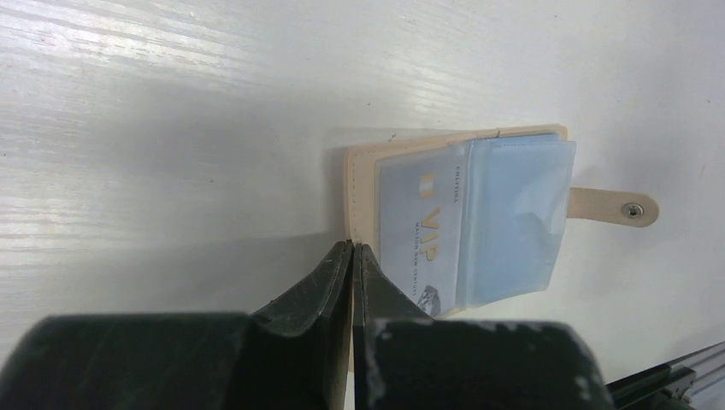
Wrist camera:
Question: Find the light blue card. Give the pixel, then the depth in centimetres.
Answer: (x=419, y=235), 17.6 cm

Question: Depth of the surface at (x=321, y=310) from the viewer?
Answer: 8.1 cm

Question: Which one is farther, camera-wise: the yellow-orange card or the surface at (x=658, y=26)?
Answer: Not visible

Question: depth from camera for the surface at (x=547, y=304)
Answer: 26.5 cm

